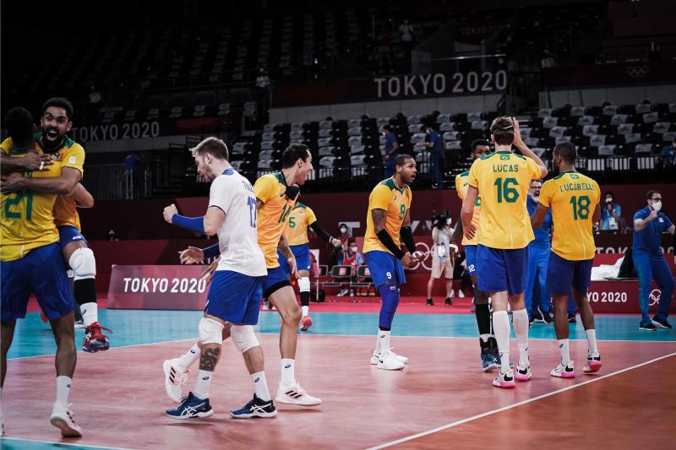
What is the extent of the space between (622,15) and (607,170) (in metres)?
12.7

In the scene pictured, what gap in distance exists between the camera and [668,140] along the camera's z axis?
921 inches

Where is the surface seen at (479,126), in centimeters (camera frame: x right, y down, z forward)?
(443, -310, 2675)

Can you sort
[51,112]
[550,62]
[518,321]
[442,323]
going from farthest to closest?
1. [550,62]
2. [442,323]
3. [518,321]
4. [51,112]

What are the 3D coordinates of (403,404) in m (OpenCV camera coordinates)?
(0.57, 1.56, 7.38)

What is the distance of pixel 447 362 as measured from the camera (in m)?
10.2

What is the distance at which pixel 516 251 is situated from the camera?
8391 mm

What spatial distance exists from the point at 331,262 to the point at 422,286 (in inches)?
103

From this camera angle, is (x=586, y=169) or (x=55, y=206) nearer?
(x=55, y=206)

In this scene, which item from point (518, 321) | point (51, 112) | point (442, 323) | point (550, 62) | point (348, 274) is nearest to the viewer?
point (51, 112)

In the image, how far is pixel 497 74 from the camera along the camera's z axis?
29.5 metres

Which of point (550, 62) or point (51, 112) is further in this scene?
point (550, 62)

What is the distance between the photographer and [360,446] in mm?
5797

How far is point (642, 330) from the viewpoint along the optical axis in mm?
13836

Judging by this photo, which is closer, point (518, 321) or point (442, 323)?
point (518, 321)

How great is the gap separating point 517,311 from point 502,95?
21.8 meters

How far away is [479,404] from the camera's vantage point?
24.1ft

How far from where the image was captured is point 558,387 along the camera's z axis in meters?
8.21

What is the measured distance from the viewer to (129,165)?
2941 cm

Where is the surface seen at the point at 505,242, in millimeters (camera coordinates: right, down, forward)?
(1639, 173, 8344)

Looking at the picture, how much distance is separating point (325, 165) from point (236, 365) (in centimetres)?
1730

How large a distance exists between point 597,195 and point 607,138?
54.0ft

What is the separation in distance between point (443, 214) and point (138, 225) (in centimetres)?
1186
